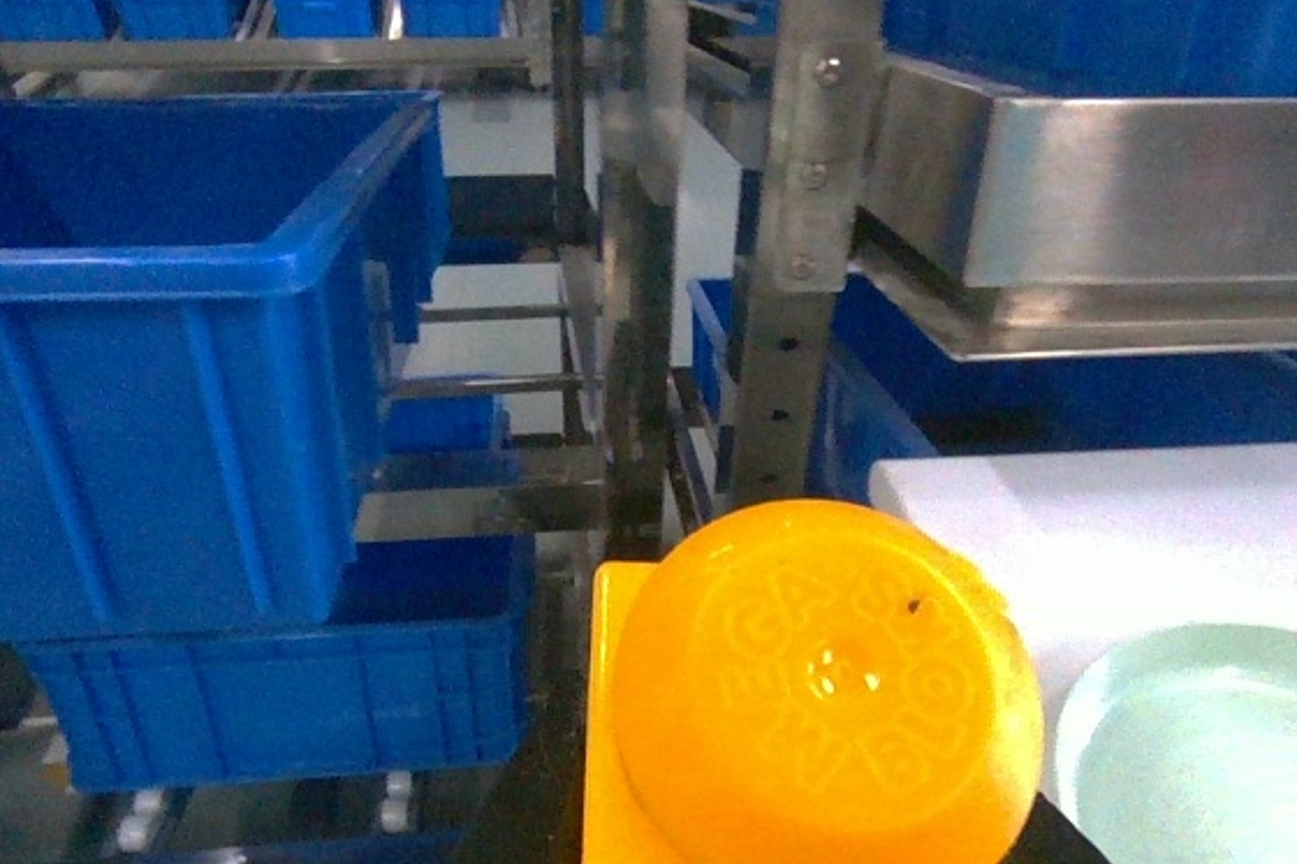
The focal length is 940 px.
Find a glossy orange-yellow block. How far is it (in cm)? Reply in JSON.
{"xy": [816, 721], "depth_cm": 6.3}
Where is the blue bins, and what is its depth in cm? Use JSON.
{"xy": [123, 364], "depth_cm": 33.1}
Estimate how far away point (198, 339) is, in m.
0.33
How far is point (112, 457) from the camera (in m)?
0.35
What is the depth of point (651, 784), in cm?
6.6
